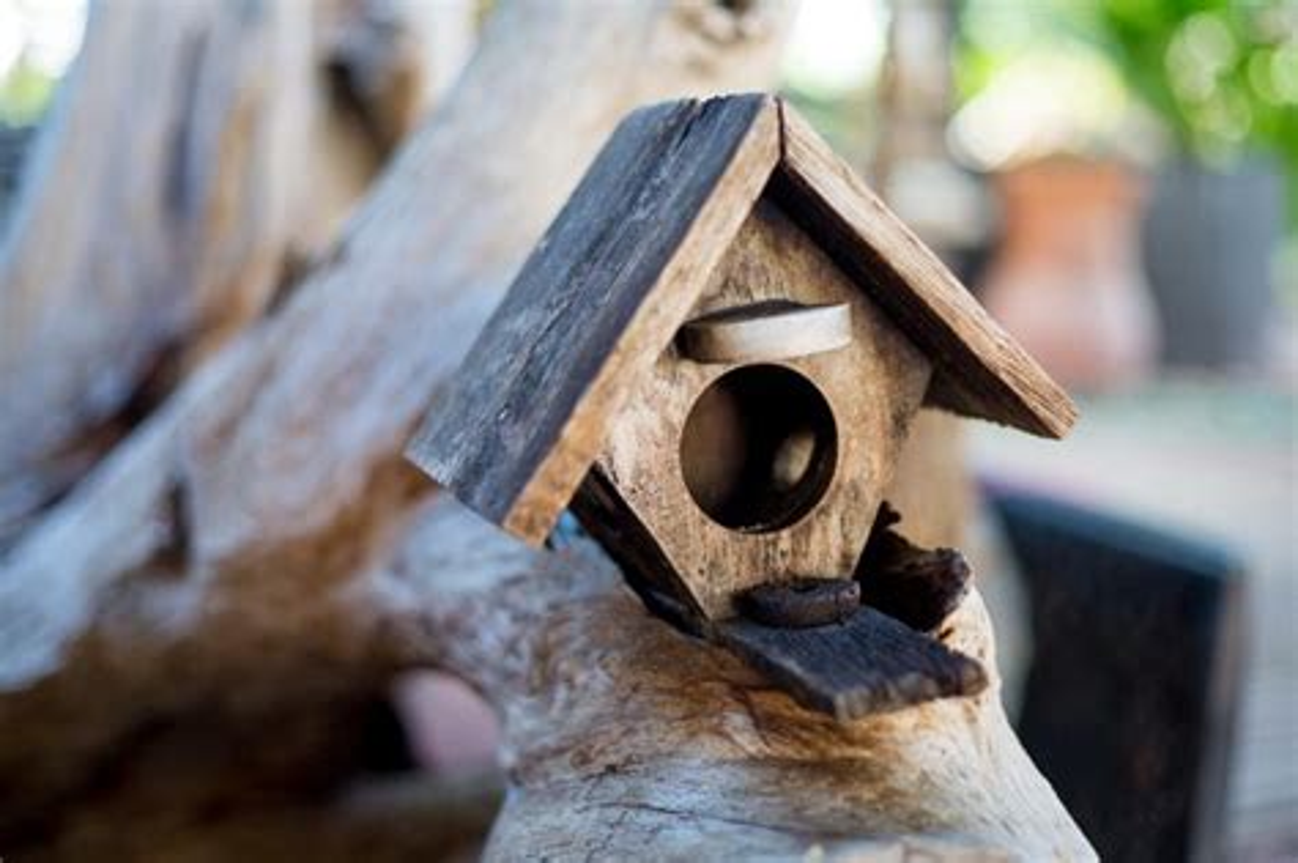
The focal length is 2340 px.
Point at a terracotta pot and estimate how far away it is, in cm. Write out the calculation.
Position in the image: (1074, 272)
Edges: (1050, 160), (1099, 387)
Size in pixels = √((1099 − 1050)² + (387 − 160)²) = 232 px
True size ≈ 34.6 cm
Distance = focal length × true size / size in pixels = 2340 × 34.6 / 232 = 349.0 cm
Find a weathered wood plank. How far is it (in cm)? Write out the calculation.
Position in the image: (595, 305)
Edges: (469, 502), (737, 97)
Size in pixels = √((737 − 469)² + (502 − 97)²) = 486 px
True size ≈ 13.2 cm
Distance = focal length × true size / size in pixels = 2340 × 13.2 / 486 = 63.6 cm
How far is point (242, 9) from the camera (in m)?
1.165
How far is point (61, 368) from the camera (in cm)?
117.7
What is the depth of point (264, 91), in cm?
116.2
